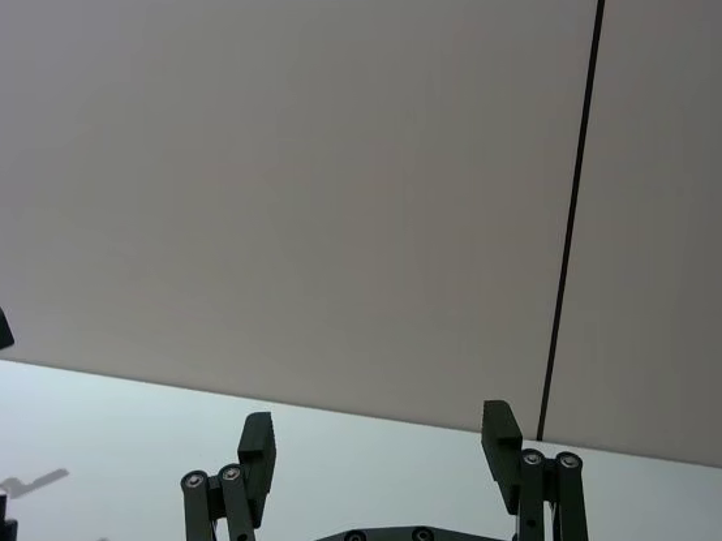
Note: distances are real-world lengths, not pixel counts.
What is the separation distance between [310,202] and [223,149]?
0.079 meters

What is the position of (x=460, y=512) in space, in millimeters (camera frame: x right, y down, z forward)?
(66, 161, 339)

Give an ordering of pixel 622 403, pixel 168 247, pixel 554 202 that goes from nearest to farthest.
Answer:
1. pixel 554 202
2. pixel 622 403
3. pixel 168 247

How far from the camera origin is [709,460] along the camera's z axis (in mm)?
373

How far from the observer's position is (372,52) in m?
0.340

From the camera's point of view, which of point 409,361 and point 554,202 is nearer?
point 554,202

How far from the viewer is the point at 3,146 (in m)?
0.452

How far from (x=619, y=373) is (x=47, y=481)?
1.370 ft

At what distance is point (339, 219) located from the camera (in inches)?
15.26

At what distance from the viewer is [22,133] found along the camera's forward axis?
0.441 metres

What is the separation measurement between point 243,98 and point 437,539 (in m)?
0.346

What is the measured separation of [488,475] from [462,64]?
28.5 centimetres

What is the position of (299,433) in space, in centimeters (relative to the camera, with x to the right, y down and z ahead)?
(-5.0, 13.3, 41.9)

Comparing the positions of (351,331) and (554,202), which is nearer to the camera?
(554,202)

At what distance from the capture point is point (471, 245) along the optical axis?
367 millimetres

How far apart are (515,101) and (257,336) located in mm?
278

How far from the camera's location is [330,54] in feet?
1.142

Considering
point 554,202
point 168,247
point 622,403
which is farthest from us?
point 168,247

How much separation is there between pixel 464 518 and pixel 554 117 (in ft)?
0.873

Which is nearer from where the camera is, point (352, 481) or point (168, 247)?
point (352, 481)

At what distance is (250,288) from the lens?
0.431m

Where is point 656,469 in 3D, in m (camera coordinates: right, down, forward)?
(0.215, 0.145, 0.368)

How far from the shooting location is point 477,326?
387mm
